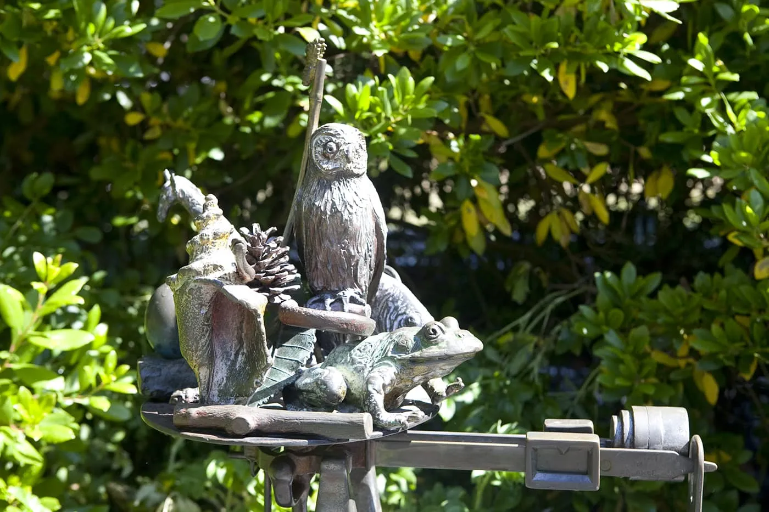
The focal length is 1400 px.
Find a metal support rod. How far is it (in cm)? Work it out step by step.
Location: (516, 456)
Opposite edges: (375, 446), (714, 467)
Size in the image = √((714 − 375)² + (467 − 446)²) = 340 px
True size ≈ 35.2 cm
Distance from the camera = focal length × true size ÷ size in the image = 1400 × 35.2 ÷ 340 = 144.9 cm
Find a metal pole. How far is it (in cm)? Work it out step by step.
Location: (312, 118)
Opposite edges: (288, 243), (321, 38)
Size in the image = √((321 − 288)² + (243 − 38)²) = 208 px
True size ≈ 23.1 cm
Distance from the camera = focal length × true size ÷ size in the image = 1400 × 23.1 ÷ 208 = 155.5 cm
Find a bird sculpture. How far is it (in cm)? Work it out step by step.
Location: (340, 221)
Opposite edges: (335, 123), (344, 310)
Size in the image = √((344 − 335)² + (310 − 123)²) = 187 px
True size ≈ 19.9 cm
Distance from the camera = focal length × true size ÷ size in the image = 1400 × 19.9 ÷ 187 = 149.0 cm
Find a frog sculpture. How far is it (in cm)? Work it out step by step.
Location: (386, 372)
Opposite edges: (287, 403), (482, 344)
Size in the image = √((482 − 287)² + (403 − 344)²) = 204 px
True size ≈ 20.6 cm
Distance from the camera = focal length × true size ÷ size in the image = 1400 × 20.6 ÷ 204 = 141.4 cm
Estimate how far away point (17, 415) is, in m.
1.86
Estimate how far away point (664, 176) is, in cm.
201.6
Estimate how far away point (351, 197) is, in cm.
148.3
